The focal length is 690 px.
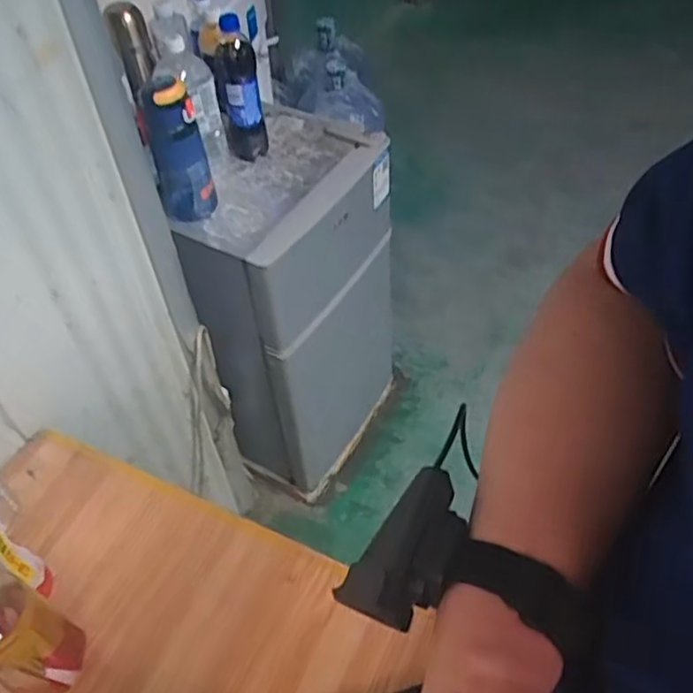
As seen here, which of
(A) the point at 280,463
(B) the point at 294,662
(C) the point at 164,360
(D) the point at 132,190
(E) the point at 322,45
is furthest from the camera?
(E) the point at 322,45

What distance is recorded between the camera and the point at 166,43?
41.10 inches

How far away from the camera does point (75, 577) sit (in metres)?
0.695

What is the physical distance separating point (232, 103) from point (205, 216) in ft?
0.613

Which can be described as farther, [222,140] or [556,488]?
[222,140]

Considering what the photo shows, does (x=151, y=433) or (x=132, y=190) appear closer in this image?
(x=132, y=190)

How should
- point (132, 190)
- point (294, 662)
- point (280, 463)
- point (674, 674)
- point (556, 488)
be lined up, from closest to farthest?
point (674, 674) → point (556, 488) → point (294, 662) → point (132, 190) → point (280, 463)

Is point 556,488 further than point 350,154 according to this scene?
No

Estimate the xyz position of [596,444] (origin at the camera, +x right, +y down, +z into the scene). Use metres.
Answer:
(0.119, 0.046, 0.330)

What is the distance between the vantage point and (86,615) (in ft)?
2.222

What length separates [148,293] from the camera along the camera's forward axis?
929mm

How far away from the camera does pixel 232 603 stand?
68.7cm

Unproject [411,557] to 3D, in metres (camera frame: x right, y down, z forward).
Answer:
(0.030, 0.098, 0.321)

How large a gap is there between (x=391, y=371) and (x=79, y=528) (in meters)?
1.040

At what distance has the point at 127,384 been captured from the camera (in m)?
0.958

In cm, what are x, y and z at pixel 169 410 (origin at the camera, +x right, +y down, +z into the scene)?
(-27.1, 9.8, 106.0)

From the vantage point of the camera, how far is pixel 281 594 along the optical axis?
693mm

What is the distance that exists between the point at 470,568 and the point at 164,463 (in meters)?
0.851

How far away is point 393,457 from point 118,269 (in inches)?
35.39

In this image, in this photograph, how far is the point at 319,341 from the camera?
5.196 ft

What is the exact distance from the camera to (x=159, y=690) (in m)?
0.647

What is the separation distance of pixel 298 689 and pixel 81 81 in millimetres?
633

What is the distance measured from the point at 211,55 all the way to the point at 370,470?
2.975ft
